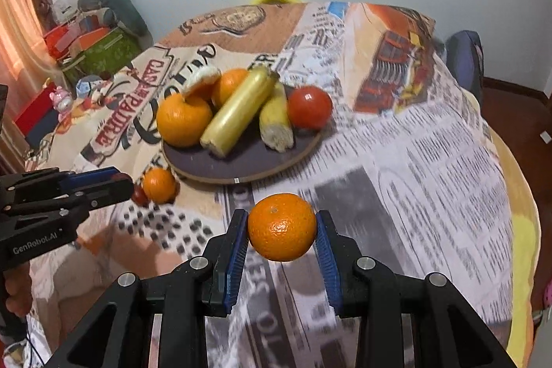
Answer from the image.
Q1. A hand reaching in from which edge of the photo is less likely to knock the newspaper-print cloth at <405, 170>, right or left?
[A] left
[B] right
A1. A

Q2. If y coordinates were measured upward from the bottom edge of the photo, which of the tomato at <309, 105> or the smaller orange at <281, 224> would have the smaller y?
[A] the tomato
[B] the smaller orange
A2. B

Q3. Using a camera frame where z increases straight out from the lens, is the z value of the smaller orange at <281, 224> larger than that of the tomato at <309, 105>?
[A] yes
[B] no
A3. B

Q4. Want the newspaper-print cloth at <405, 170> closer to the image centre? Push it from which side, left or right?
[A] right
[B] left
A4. A

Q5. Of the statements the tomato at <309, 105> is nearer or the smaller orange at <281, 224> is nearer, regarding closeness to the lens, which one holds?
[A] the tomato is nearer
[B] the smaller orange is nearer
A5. B

